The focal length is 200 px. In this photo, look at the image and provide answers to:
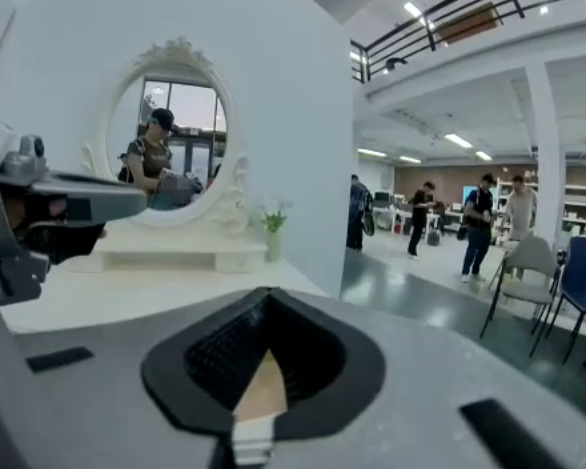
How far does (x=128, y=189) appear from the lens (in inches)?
5.53

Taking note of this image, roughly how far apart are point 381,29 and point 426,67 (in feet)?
10.368

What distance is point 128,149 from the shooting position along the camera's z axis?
55.1cm

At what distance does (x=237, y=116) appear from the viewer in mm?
658

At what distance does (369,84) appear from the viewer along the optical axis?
2610 mm

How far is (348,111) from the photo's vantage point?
3.115ft

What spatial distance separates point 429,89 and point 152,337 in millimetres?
3168

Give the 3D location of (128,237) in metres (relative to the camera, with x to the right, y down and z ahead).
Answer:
(-0.578, 0.038, 0.583)

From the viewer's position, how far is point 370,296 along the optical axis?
2.235 m

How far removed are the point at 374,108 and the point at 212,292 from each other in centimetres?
345.2

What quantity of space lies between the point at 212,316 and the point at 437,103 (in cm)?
380.0

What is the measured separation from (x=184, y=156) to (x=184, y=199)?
0.171m

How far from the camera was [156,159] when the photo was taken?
24.48 inches

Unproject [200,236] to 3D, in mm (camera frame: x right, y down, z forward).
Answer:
(-352, 17, 723)

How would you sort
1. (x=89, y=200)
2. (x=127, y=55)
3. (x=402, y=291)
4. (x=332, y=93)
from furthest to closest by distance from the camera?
(x=402, y=291) > (x=332, y=93) > (x=127, y=55) > (x=89, y=200)

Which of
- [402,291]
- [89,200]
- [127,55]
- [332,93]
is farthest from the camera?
[402,291]

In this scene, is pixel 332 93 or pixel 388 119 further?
pixel 388 119

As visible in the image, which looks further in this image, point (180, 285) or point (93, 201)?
point (180, 285)

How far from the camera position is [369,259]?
3.448 m

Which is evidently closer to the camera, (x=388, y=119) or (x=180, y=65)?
(x=180, y=65)

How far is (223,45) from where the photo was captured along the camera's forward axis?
1.773ft

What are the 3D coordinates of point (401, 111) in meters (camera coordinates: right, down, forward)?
(2.039, -2.103, 2.981)

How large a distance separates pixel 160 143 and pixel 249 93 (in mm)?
413
